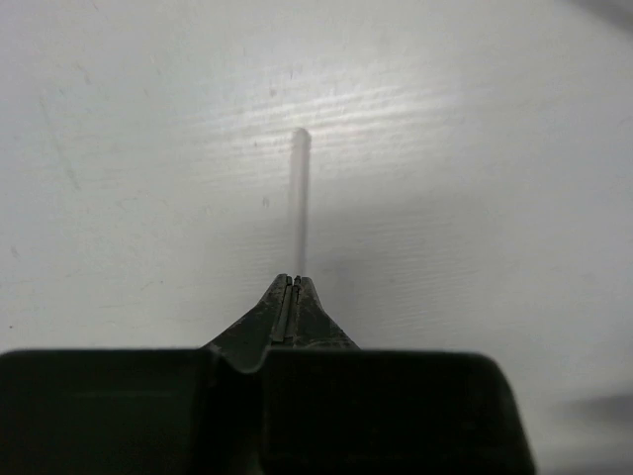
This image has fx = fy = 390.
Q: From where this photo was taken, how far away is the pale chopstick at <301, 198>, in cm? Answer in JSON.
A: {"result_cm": 23.5}
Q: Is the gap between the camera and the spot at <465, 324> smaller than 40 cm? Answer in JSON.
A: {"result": true}
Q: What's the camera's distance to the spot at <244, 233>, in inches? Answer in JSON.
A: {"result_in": 9.5}
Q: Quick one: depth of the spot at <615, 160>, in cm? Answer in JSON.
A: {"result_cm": 22.2}
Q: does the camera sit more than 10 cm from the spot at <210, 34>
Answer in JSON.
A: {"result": true}
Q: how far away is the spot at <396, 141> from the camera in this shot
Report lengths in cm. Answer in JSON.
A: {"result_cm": 22.7}
